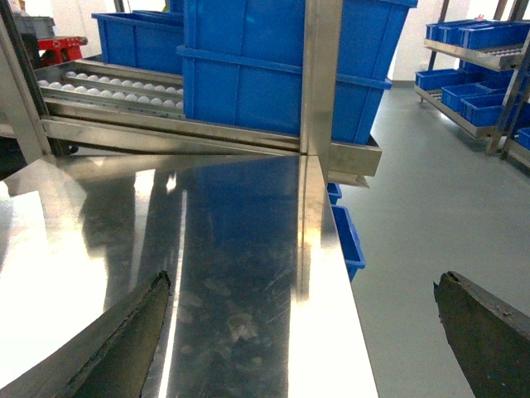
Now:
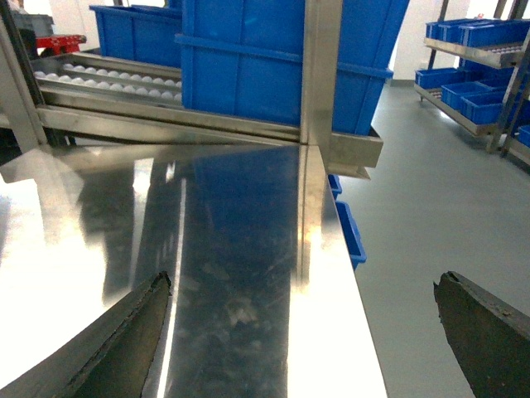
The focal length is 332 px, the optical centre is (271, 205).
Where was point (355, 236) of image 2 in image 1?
[355, 241]
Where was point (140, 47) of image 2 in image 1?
[141, 53]
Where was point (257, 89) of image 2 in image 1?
[258, 100]
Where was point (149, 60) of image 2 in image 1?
[150, 66]
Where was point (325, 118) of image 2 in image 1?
[324, 129]
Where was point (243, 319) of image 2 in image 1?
[244, 336]
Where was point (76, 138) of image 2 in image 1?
[79, 148]
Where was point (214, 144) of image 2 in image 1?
[215, 154]
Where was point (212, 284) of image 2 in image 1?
[214, 300]
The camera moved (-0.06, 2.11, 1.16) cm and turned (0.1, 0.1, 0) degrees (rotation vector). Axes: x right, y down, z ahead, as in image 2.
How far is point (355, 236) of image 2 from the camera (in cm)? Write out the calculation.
In image 1: (355, 241)
Lens distortion: small
With the camera's turn undone = (355, 241) rotated by (-0.1, -0.1, 0) degrees = (354, 242)
Disparity in y = 242 - 236 = 6 px, too small to triangulate
Depth by eye ≈ 114.3 cm
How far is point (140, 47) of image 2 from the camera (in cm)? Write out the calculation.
In image 1: (141, 53)
Lens distortion: small
With the camera's turn undone = (141, 53) rotated by (-0.1, -0.1, 0) degrees = (140, 54)
Disparity in y = 54 - 47 = 7 px, too small to triangulate
Depth by eye ≈ 115.0 cm
